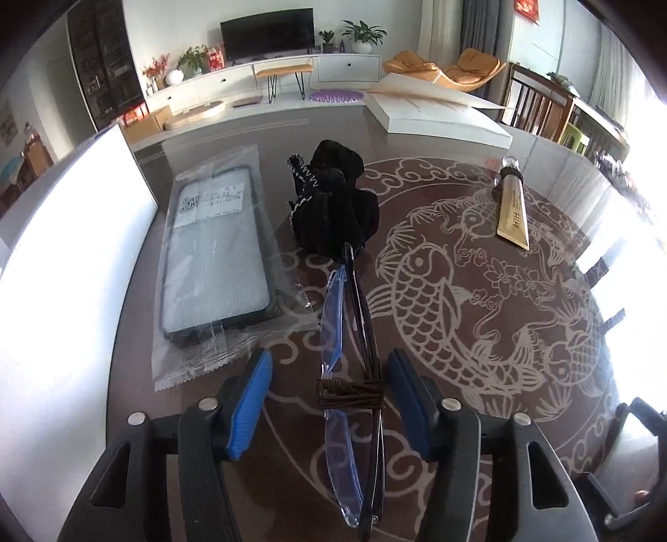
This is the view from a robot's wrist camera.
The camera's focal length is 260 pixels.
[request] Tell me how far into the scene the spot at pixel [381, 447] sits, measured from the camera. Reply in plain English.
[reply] It's 9.5 centimetres away.
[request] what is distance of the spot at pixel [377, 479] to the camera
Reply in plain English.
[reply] 8.6 centimetres.
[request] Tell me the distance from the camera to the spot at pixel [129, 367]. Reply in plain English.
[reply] Looks like 11.9 centimetres.
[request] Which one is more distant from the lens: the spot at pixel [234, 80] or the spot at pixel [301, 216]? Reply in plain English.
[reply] The spot at pixel [234, 80] is farther.
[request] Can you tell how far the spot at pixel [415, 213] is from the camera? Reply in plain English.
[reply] Approximately 17.5 centimetres.
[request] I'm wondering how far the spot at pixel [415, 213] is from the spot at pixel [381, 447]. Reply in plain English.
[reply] Just about 15.3 centimetres.
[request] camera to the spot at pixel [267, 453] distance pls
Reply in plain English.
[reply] Depth: 9.8 centimetres.
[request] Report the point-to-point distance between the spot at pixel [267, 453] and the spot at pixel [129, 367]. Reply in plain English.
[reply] The distance is about 10.0 centimetres.
